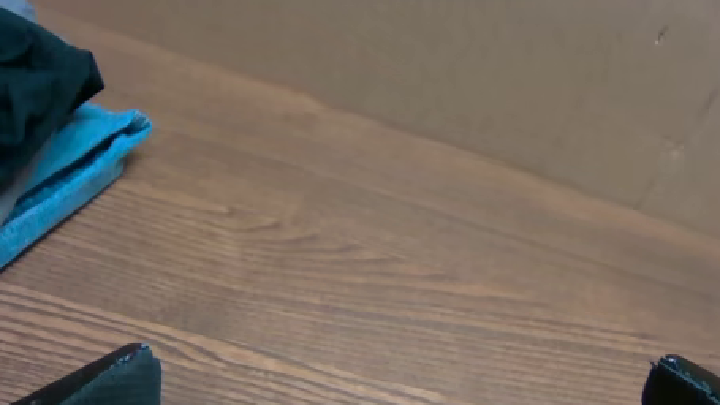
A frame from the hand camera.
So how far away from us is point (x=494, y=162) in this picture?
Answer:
Looks like 62.5 cm.
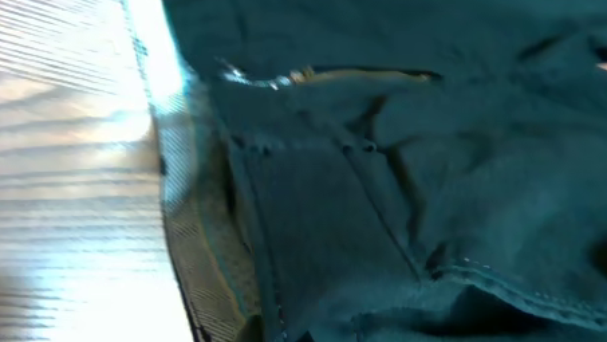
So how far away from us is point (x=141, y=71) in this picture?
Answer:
Looks like 25.1 cm.
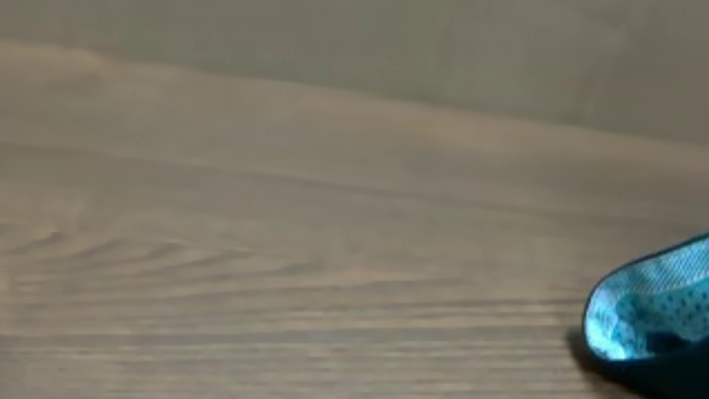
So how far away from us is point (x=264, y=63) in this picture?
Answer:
Looks like 61.6 cm.
